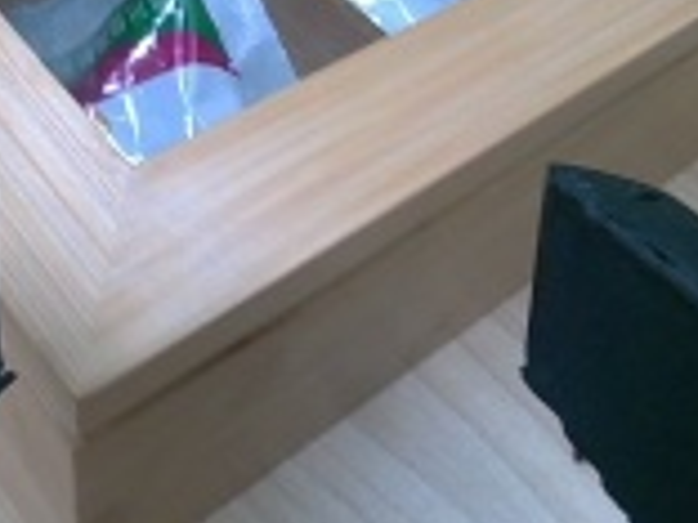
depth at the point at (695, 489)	0.08m
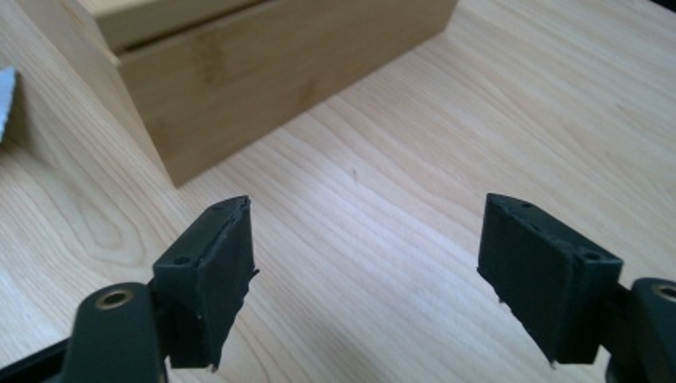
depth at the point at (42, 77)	0.19m
